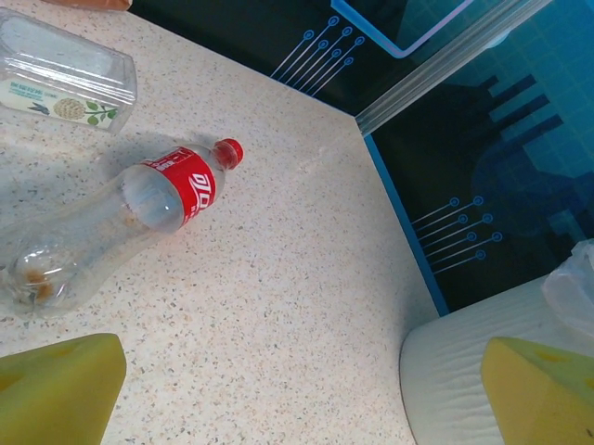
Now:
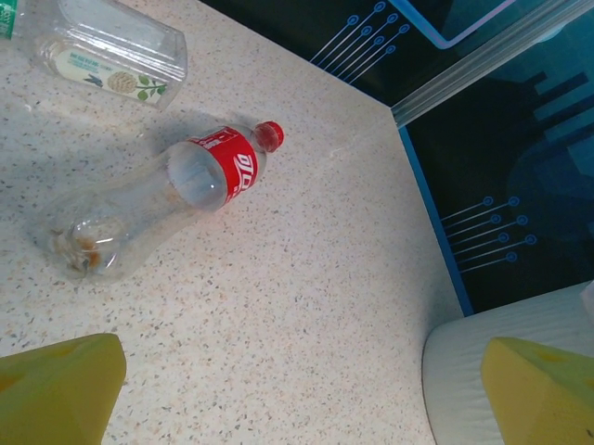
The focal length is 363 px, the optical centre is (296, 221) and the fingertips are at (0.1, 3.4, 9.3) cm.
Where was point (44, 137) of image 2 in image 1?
out of view
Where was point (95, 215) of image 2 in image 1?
[45, 245]
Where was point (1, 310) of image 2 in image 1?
out of view
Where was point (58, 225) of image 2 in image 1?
[2, 259]
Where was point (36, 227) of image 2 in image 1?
out of view
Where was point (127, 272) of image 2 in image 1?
[82, 301]
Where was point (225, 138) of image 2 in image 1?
[179, 159]
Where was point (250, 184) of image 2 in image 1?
[209, 202]
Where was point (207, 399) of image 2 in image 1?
[174, 425]
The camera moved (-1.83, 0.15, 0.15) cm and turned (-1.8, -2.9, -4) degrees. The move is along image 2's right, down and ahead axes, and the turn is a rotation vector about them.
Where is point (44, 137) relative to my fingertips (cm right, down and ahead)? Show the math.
In image 1: out of view, so can't triangulate
Estimated depth ≈ 25.7 cm
Right of the camera ≈ -18.2 cm
Down from the camera ≈ -6.1 cm
Offset = (right, down, depth) - fingertips = (-18.2, -6.1, 25.7) - (0.1, 3.4, 9.3) = (-18.3, -9.5, 16.4) cm
If I closed now, would that point be between the fingertips? no
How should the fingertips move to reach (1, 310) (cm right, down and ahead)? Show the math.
In image 1: out of view, so can't triangulate
Estimated depth ≈ 20.5 cm
Right of the camera ≈ -17.0 cm
Down from the camera ≈ 5.1 cm
Offset = (right, down, depth) - fingertips = (-17.0, 5.1, 20.5) - (0.1, 3.4, 9.3) = (-17.1, 1.7, 11.2) cm
If I closed now, would that point be between the fingertips? no
